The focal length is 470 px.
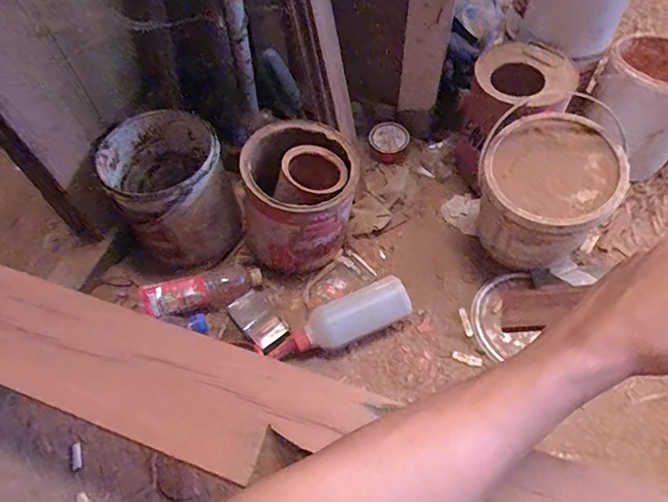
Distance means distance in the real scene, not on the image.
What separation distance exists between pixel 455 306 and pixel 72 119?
0.657m

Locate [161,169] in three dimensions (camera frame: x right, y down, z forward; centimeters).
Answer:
(-30.1, -14.1, 81.8)

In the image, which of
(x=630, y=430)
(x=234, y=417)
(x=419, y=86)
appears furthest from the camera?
(x=419, y=86)

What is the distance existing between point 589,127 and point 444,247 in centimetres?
28.2

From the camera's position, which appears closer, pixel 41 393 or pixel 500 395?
pixel 500 395

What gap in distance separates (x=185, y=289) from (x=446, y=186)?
507 millimetres

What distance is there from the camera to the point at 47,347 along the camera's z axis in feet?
1.507

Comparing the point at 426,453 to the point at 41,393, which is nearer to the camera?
the point at 426,453

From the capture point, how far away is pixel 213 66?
0.734m

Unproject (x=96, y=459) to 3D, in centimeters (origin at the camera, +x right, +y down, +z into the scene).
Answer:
(-35.2, 30.8, 69.4)

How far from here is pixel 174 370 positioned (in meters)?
0.441

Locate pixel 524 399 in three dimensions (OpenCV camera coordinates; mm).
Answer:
(103, 80, 255)

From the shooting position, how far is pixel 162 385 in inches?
17.14

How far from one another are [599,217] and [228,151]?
0.691m

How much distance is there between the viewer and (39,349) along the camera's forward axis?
460 millimetres

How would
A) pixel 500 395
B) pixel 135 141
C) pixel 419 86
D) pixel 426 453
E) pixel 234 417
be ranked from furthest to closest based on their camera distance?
pixel 419 86, pixel 135 141, pixel 234 417, pixel 500 395, pixel 426 453

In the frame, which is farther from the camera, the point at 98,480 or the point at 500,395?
the point at 98,480

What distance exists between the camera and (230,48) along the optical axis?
2.379 feet

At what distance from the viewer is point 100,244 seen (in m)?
0.792

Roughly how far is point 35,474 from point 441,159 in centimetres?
84.3

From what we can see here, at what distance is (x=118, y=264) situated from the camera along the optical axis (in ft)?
2.662

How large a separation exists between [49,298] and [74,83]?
288 mm

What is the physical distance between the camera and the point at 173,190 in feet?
2.200
